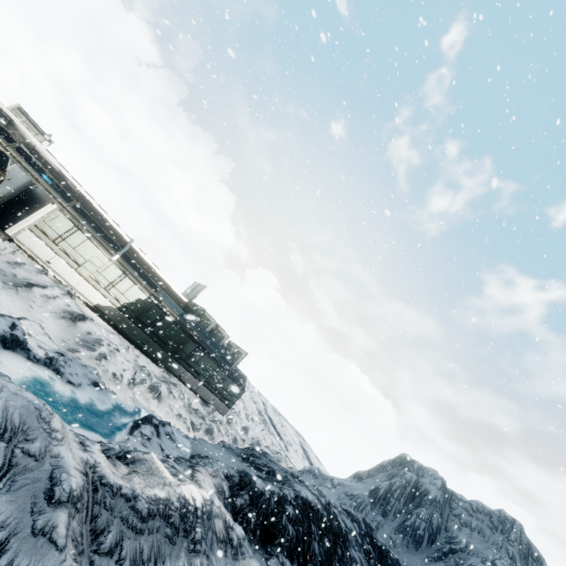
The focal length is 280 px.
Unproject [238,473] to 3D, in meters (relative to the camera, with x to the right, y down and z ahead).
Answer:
(-1.90, 8.13, 12.07)

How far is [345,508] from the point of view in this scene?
60.5 ft

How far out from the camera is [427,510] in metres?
25.4

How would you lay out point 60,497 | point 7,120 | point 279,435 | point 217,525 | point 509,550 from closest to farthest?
1. point 60,497
2. point 217,525
3. point 7,120
4. point 509,550
5. point 279,435

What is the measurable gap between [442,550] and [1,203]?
38156 millimetres

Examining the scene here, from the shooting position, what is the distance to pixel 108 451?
6.14 metres

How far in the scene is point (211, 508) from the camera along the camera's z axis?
6.93 m

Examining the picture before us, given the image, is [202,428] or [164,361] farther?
[164,361]

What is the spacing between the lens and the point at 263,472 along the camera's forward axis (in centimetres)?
1680

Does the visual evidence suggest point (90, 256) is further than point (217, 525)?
Yes

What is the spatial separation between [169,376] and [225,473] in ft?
34.8

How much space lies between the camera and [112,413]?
1105 centimetres

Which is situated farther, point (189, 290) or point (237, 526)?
point (189, 290)

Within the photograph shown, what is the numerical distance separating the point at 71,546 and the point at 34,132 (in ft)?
80.7

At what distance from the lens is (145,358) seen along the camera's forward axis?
1855 cm

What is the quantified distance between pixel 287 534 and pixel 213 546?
5.25 meters

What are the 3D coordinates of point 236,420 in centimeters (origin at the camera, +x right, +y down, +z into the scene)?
(-420, 1244, 2559)

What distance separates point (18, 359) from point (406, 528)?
3046 centimetres

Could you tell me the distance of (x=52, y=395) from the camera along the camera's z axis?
343 inches

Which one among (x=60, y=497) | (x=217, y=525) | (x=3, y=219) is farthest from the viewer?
(x=3, y=219)

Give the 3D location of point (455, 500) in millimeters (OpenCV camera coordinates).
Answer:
(16781, 21182, 27609)

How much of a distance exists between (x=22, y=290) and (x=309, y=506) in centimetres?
1535

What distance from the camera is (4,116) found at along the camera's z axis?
51.9 ft
